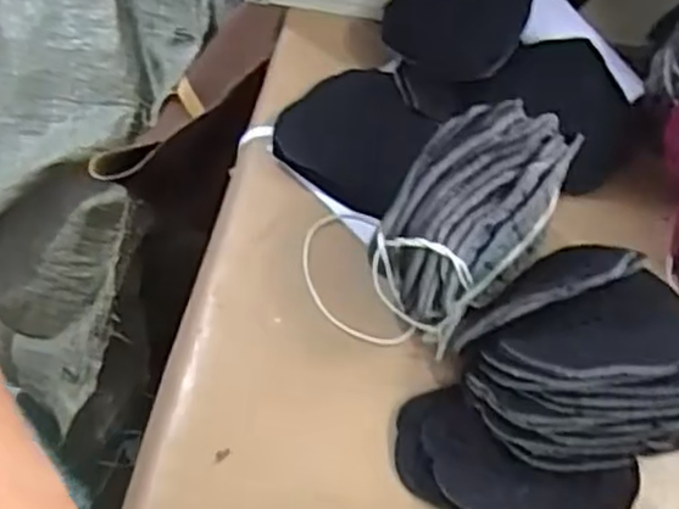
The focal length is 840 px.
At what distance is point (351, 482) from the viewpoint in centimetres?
42.7

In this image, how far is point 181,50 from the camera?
95.3 cm

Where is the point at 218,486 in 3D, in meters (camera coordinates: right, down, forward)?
(-0.060, 0.115, 0.414)

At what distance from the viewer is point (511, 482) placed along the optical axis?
421 mm

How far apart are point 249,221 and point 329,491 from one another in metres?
0.174

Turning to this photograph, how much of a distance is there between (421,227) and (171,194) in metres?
0.441

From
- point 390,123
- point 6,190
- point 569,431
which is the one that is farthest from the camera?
point 6,190

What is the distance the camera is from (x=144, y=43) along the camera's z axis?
964 mm

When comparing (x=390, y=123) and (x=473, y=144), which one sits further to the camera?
(x=390, y=123)

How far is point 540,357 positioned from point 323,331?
5.10 inches

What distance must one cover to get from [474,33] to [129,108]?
0.460m

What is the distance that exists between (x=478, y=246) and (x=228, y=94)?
0.328 meters

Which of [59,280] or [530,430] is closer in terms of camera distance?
[530,430]

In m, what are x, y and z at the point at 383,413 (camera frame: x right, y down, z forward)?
(0.023, 0.085, 0.448)

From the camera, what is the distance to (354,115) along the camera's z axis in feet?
1.813

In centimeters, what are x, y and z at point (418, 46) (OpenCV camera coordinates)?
(5.3, -14.0, 56.8)

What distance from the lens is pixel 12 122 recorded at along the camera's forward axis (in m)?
0.873

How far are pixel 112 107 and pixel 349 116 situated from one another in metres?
0.426

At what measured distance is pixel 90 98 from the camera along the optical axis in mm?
891

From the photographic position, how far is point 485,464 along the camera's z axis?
425mm

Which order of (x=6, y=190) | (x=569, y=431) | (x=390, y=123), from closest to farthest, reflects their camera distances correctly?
(x=569, y=431), (x=390, y=123), (x=6, y=190)

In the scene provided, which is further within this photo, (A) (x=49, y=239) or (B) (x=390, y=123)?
(A) (x=49, y=239)

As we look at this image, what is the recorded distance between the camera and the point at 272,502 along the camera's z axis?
417mm
